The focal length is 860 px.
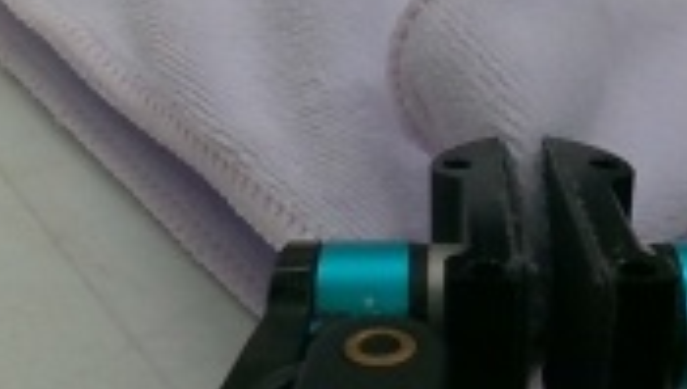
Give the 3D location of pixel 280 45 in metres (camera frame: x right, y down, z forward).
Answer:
(-0.012, -0.031, 0.177)

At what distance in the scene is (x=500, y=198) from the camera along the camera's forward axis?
91 millimetres

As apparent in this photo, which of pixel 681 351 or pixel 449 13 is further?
pixel 449 13

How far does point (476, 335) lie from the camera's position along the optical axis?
0.079 meters

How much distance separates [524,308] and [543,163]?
3.1 centimetres

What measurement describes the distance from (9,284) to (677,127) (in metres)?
0.118

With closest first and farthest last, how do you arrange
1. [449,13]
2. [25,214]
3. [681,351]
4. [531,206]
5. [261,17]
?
[681,351], [531,206], [449,13], [25,214], [261,17]

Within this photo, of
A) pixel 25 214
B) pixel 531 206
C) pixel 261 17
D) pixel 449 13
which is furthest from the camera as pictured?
pixel 261 17

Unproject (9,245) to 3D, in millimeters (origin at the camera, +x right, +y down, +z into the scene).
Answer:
(-54, 8, 145)

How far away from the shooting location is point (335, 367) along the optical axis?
6.9 centimetres

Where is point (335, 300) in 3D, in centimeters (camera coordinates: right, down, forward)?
(0.0, 1.0, 8.3)

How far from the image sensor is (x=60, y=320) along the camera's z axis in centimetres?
13.7

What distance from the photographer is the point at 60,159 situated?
159 mm

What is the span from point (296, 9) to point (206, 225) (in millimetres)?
63

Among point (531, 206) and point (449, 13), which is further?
point (449, 13)

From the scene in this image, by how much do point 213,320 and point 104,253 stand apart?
0.022 meters

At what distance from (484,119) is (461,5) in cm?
2.3

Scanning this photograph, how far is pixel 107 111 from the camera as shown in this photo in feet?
0.545

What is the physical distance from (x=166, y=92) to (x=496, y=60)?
0.203ft

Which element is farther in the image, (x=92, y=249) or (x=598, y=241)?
(x=92, y=249)

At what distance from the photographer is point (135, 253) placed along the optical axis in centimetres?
14.8

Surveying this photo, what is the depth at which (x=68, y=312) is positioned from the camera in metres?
0.138

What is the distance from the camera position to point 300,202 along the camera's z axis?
138 mm
